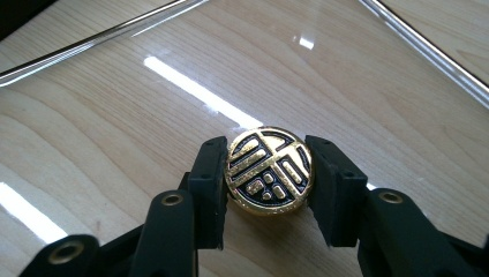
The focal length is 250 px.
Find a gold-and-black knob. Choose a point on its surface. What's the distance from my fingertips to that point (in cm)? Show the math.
Where the fingertips would meet: pixel (263, 153), depth: about 11.2 cm
Gold-and-black knob: pixel (269, 170), depth: about 8.5 cm
Forward = object depth - fingertip depth = 8.5 - 11.2 = -2.7 cm
Right of the fingertips: about 0.0 cm
Down from the fingertips: about 0.4 cm
Straight-line distance = sqrt(forward^2 + right^2 + down^2) = sqrt((-2.7)^2 + 0.0^2 + 0.4^2) = 2.7 cm
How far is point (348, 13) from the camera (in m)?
0.16
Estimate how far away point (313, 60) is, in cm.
14.5
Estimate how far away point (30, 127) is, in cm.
12.7
